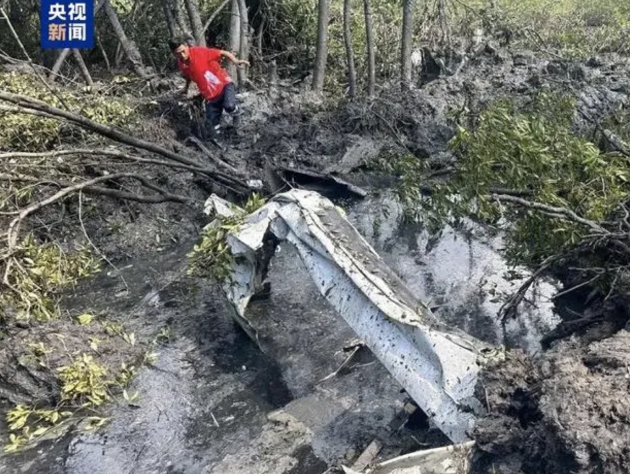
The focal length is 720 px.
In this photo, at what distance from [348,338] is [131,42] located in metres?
7.64

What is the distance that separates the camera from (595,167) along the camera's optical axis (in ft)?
15.5

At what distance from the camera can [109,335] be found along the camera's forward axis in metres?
5.05

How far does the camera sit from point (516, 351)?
3.34 meters

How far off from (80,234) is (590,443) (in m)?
5.42

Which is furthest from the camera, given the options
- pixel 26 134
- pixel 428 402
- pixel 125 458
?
pixel 26 134

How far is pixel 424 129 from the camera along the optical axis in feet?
30.2

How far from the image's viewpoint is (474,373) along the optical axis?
328 centimetres

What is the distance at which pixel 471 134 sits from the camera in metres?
5.26

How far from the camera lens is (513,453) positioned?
2.95m

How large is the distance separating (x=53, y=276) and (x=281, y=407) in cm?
252

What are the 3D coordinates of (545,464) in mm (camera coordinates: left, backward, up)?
(-910, -2844, -899)

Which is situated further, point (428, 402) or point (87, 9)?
point (87, 9)

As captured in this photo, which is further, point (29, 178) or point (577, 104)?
point (577, 104)

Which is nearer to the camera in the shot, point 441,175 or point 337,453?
point 337,453

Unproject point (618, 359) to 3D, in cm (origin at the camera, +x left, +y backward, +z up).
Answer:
(-124, -294, -50)

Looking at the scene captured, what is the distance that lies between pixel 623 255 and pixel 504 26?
8.01m

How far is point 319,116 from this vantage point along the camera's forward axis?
9.30 metres

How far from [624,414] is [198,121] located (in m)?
6.72

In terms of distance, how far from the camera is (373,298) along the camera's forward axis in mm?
3812

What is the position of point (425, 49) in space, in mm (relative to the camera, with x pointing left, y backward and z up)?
(-1704, -11094, 2894)

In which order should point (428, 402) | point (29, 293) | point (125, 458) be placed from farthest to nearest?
point (29, 293) > point (125, 458) > point (428, 402)

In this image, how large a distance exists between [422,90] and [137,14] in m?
4.89
